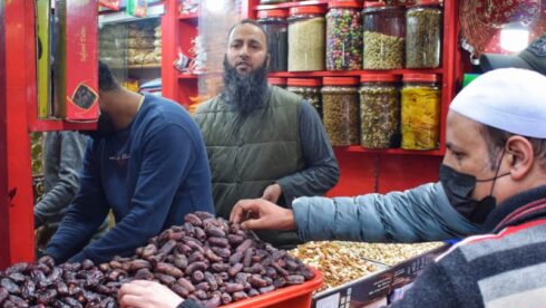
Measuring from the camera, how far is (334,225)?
2.10 metres

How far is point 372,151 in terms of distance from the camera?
4.11 m

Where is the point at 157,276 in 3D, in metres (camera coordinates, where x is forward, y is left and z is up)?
(1.42, 0.27, -0.29)

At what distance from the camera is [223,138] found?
3215 millimetres

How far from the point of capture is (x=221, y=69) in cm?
467

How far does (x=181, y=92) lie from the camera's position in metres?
5.24

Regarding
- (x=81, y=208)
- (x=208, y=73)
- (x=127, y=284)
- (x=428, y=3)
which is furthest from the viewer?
(x=208, y=73)

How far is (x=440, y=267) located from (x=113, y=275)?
0.78 metres

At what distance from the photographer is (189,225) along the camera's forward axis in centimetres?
168

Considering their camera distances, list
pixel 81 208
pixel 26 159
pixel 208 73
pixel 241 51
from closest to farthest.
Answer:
pixel 26 159 → pixel 81 208 → pixel 241 51 → pixel 208 73

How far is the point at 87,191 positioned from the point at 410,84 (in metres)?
2.22

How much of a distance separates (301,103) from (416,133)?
3.33 feet

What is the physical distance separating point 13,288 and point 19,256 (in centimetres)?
71

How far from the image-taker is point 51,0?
1809 mm

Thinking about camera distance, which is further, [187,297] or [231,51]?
[231,51]

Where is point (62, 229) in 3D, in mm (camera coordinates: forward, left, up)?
(2539, 893, -319)

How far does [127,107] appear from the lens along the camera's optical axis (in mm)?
2357

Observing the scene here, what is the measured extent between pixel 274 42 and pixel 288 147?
155 cm

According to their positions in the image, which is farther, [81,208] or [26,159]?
[81,208]

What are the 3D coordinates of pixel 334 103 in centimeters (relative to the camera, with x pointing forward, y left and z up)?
(412, -41, 34)

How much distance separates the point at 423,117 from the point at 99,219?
86.1 inches

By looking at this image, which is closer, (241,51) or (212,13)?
(241,51)

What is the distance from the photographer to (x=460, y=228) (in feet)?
7.11
